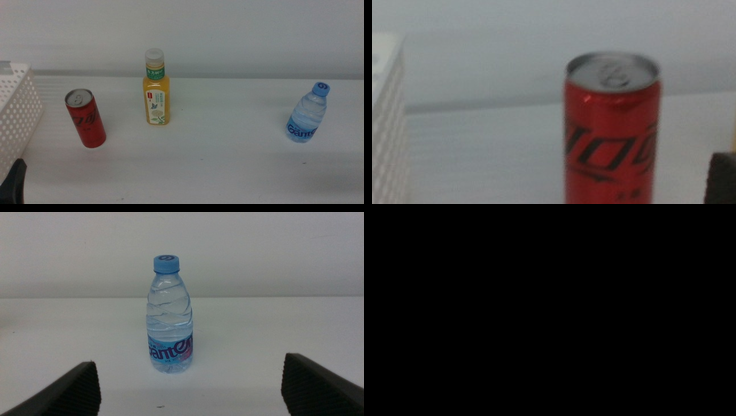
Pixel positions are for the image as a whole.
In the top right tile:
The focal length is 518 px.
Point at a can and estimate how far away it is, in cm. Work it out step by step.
Location: (609, 164)
Endpoints: (565, 166), (655, 166)
Apparent size = 655 - 565 = 90 px
Actual size ≈ 5.3 cm
Depth = focal length * actual size / apparent size = 518 * 5.3 / 90 = 30.5 cm
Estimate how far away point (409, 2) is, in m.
0.571
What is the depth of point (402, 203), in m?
0.420
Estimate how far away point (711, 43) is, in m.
0.595
